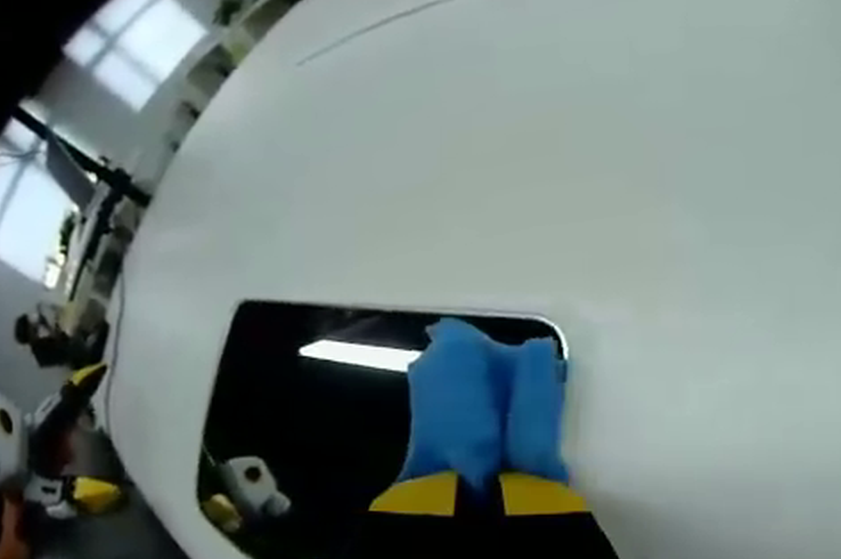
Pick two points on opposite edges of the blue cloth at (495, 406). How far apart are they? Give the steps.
Actual size ≈ 4.8 cm
Endpoints: (411, 398), (560, 413)
Size in the image = √((560 − 411)² + (413 − 398)²) = 150 px
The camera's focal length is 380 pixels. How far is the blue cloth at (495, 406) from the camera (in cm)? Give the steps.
Distance from the camera = focal length × actual size / size in the image = 380 × 4.8 / 150 = 12.2 cm
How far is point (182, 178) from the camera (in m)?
0.49
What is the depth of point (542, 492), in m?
0.09
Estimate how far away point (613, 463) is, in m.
0.12
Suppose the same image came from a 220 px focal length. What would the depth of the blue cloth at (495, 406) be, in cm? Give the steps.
Distance from the camera = focal length × actual size / size in the image = 220 × 4.8 / 150 = 7.0 cm
